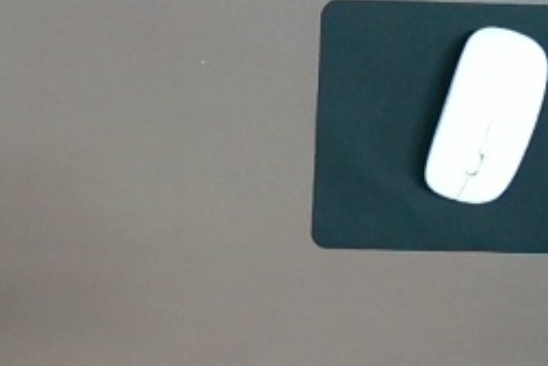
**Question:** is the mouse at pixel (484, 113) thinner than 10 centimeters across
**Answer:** Yes.

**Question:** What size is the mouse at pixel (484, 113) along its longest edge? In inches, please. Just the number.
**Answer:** 4.4

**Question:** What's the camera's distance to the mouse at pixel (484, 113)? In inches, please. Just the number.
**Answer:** 20.5

